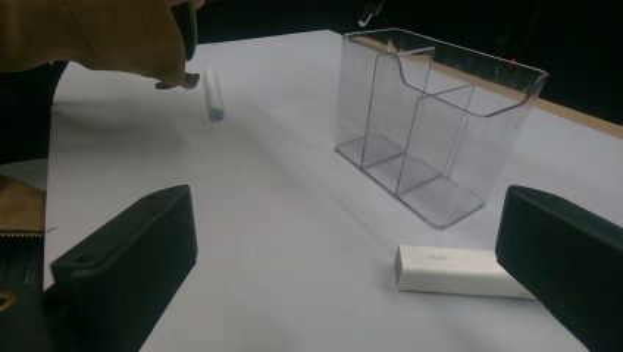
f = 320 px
### Would moving the white stick at (213,96) a bit to the right, as the camera sees it, bring it sideways closer to the white eraser block at (450,270)?
yes

### Which half of the photo, left or right, would you crop off to get rid of the white eraser block at (450,270)?
right

### After applying np.flipud to the image, which would appear lower, the white stick at (213,96) or the white eraser block at (450,270)?
the white stick

